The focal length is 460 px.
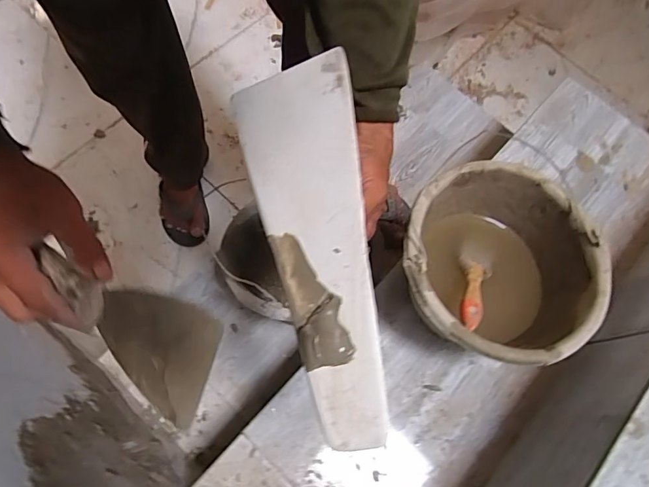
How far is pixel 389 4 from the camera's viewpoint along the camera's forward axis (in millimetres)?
384

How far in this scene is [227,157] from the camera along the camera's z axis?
111.0 centimetres

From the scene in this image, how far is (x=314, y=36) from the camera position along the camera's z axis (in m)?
0.420

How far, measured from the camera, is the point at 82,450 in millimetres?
428

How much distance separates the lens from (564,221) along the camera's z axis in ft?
1.851

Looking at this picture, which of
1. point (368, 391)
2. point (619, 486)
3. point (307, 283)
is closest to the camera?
point (368, 391)

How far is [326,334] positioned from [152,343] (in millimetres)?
119

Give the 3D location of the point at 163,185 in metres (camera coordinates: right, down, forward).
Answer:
(-0.365, -0.131, 1.030)

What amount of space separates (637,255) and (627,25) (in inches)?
42.13

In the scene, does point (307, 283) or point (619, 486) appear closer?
point (307, 283)

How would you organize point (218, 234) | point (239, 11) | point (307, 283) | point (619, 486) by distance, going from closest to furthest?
1. point (307, 283)
2. point (619, 486)
3. point (218, 234)
4. point (239, 11)

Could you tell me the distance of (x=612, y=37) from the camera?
138.7 centimetres

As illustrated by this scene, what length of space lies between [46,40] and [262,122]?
114.7 cm

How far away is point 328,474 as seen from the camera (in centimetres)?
57.1

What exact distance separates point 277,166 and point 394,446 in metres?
0.412

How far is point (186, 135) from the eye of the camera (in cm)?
86.6

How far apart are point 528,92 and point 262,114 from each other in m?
1.105

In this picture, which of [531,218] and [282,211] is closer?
[282,211]

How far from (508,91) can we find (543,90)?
0.325ft

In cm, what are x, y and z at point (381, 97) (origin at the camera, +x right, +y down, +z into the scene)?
(5.1, -13.2, 41.5)

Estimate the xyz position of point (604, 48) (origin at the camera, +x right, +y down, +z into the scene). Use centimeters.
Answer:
(82.4, -57.6, 135.0)

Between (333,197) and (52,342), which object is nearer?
(333,197)

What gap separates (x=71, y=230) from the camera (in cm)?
32.3
